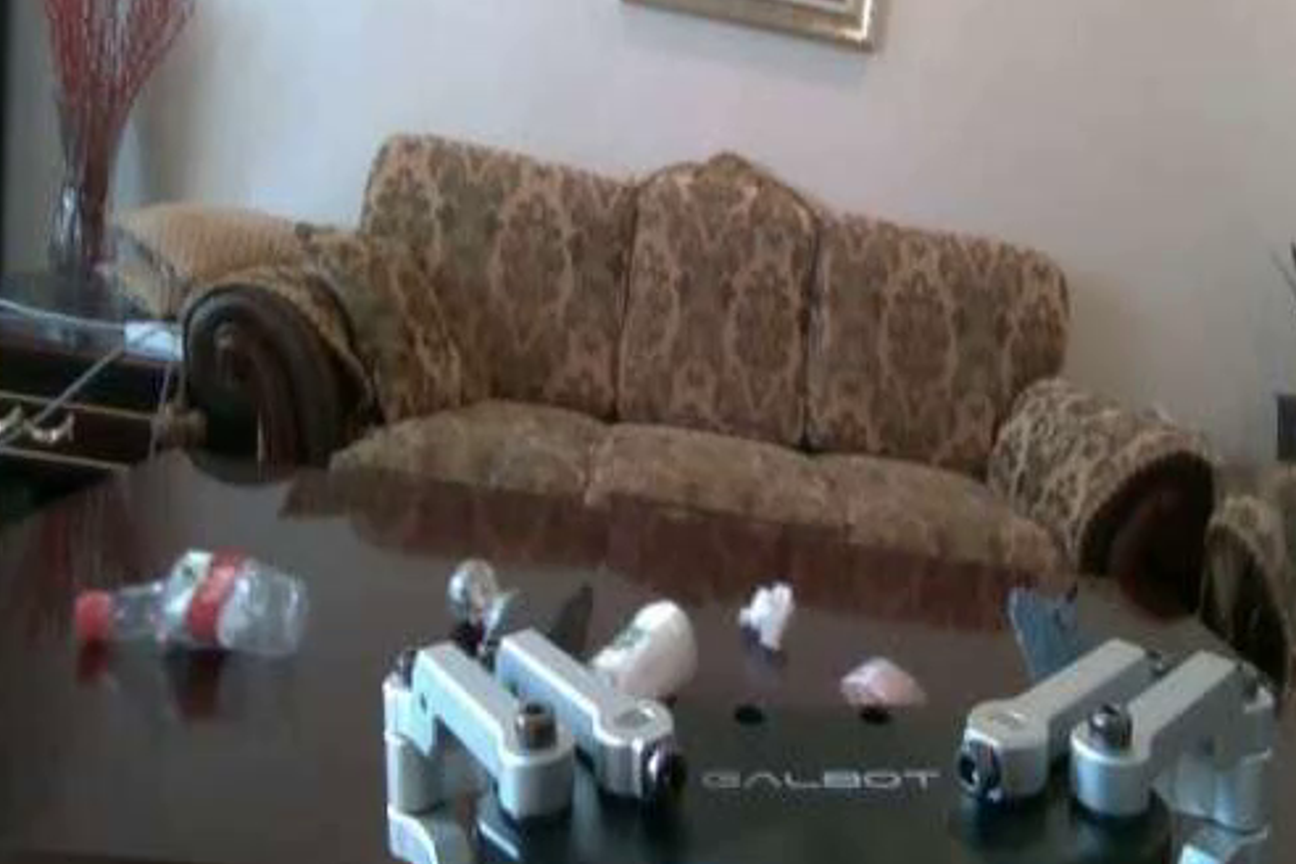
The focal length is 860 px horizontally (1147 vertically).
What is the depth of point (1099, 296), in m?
2.97
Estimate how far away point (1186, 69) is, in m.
2.95
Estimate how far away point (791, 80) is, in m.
2.85
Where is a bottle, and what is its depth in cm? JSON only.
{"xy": [222, 601], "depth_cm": 85.5}
